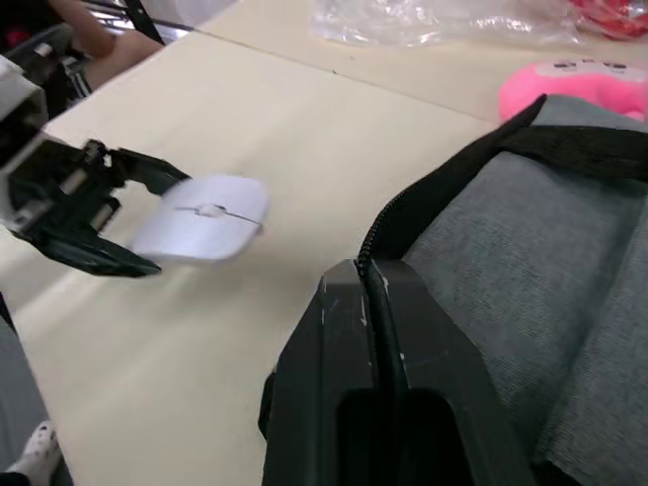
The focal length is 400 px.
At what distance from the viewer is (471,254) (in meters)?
0.112

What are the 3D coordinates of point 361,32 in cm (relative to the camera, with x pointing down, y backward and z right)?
(-23.9, -46.3, 4.1)

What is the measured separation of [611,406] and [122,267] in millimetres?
224

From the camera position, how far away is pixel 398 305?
0.070 metres

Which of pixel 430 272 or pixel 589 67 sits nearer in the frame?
pixel 430 272

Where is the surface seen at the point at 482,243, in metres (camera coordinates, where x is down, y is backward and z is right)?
(0.001, -0.114, 0.044)

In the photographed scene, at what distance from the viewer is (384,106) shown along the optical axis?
379 mm

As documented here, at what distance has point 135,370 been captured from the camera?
26.4 cm

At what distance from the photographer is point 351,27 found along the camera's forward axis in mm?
474

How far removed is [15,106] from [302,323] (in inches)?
8.49

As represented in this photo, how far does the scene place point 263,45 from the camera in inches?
20.75

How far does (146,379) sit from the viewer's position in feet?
0.847

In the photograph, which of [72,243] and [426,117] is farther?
[426,117]

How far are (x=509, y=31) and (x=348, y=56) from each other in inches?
6.54

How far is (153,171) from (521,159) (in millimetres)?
217

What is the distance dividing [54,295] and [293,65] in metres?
0.345

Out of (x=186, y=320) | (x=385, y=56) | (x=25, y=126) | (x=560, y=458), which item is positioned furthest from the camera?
(x=385, y=56)

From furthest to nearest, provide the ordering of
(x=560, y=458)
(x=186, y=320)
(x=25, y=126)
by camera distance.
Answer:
(x=186, y=320), (x=25, y=126), (x=560, y=458)

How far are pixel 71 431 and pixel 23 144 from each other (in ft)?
0.577

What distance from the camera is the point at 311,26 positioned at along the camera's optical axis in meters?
0.523

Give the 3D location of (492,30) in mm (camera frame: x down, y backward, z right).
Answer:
(-203, -387, 161)

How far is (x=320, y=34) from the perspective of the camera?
0.501 m

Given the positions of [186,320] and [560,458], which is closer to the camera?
[560,458]
